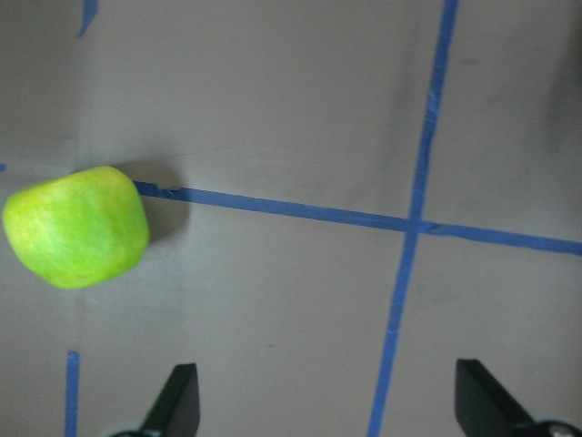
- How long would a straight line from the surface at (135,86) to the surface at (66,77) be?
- Roughly 4.9 cm in a straight line.
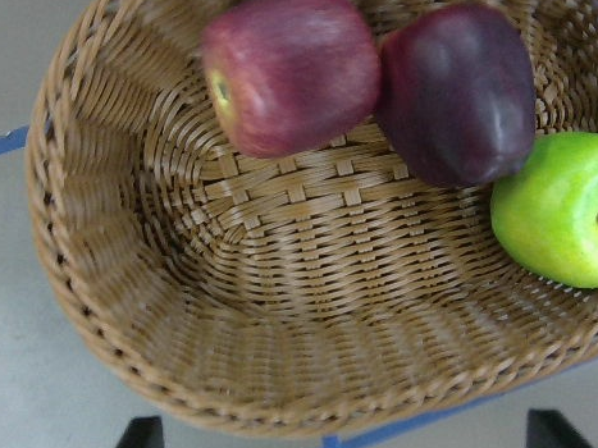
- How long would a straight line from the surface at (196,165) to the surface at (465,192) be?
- Roughly 14.9 cm in a straight line.
